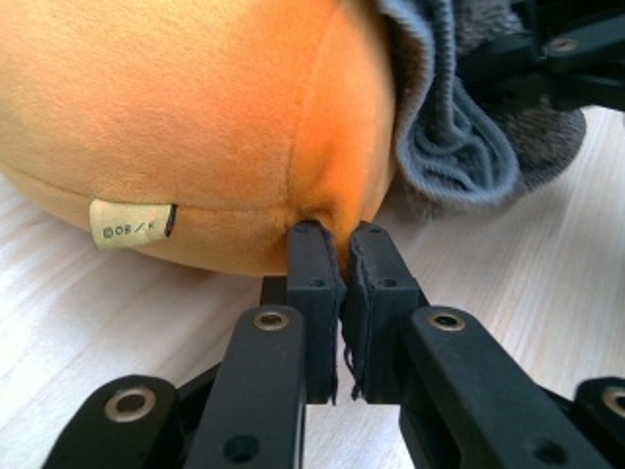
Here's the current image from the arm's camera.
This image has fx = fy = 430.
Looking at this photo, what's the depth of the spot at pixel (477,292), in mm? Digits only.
172

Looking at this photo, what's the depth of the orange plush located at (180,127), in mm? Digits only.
93

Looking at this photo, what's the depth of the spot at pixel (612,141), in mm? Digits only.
270

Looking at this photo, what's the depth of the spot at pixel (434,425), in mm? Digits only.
70

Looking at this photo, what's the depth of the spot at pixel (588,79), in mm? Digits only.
110

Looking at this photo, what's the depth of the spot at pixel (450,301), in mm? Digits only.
166

